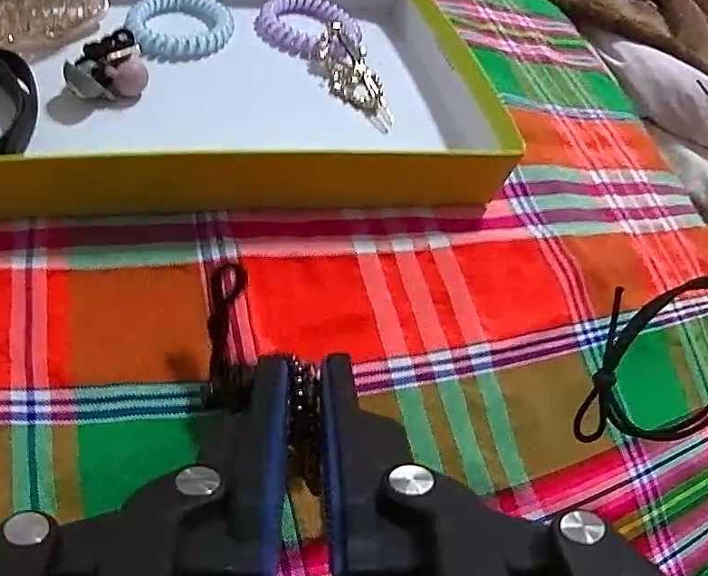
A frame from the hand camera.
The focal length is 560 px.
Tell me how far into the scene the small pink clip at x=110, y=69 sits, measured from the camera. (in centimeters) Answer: 19.5 centimeters.
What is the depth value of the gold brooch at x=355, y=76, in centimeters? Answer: 25.3 centimeters.
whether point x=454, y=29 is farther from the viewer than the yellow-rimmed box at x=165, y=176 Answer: Yes.
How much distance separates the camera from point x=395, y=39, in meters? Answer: 0.288 meters.
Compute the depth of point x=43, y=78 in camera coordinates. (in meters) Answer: 0.202 meters.
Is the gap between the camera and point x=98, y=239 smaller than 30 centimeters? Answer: Yes.
